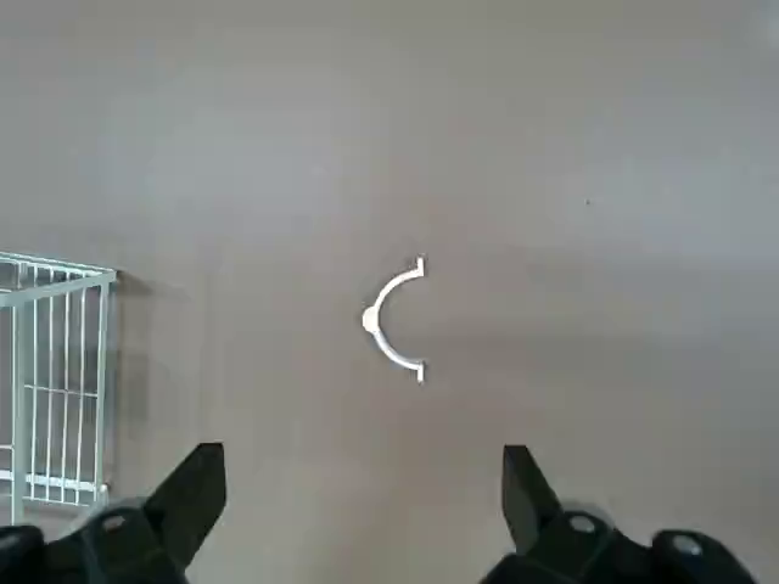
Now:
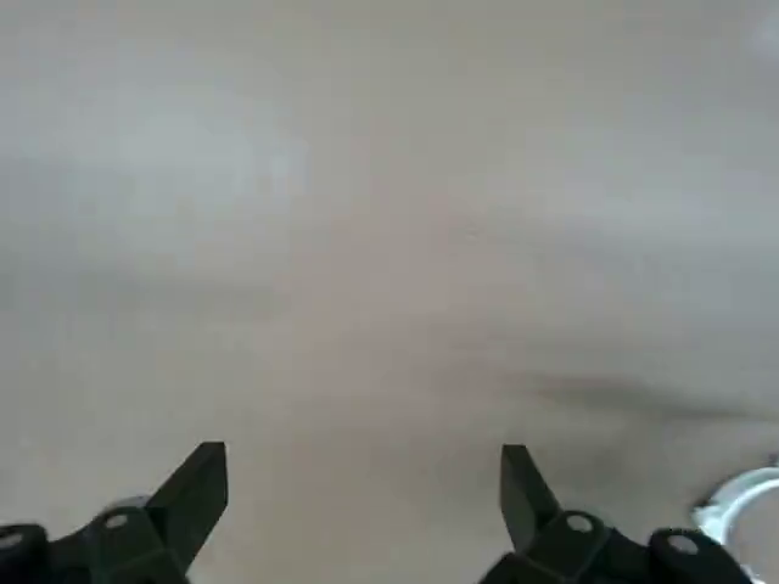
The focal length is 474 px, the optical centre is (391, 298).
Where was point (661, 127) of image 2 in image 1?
[697, 98]
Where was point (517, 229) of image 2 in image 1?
[591, 182]
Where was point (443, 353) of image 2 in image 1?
[537, 282]
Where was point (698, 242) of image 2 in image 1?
[730, 185]
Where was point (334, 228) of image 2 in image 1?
[451, 189]
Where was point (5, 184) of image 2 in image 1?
[203, 170]
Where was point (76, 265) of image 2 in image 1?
[254, 230]
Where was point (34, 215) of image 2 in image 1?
[224, 193]
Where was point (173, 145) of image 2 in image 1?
[329, 133]
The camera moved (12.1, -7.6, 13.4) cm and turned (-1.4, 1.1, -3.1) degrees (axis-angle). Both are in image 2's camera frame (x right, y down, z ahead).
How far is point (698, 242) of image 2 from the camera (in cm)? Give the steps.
Match in image 1: (730, 185)
Lens distortion: small
Corrected for the turn = (730, 185) rotated by (1.4, -1.1, 3.1) degrees = (724, 192)
Shift in y = 192 - 242 = -50 px
Pixels from centre = 192 - 298 = -106 px
Depth = (focal length * move down - pixels from centre * move ahead) / shift = (474 * (-7.6) - (-106) * 13.4) / (-50) = (-3602.4 - (-1420.4)) / (-50) = -2182 / (-50) = 43.6 cm
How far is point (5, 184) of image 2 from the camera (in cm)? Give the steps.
Match in image 1: (203, 170)
Lens distortion: small
Corrected for the turn = (203, 170) rotated by (1.4, -1.1, 3.1) degrees = (199, 146)
Shift in x = 199 - 5 = 194 px
Pixels from centre = 199 - 391 = -192 px
Depth = (focal length * move right - pixels from centre * move ahead) / shift = (474 * 12.1 - (-192) * 13.4) / 194 = (5735.4 - (-2572.8)) / 194 = 8308.2 / 194 = 42.8 cm
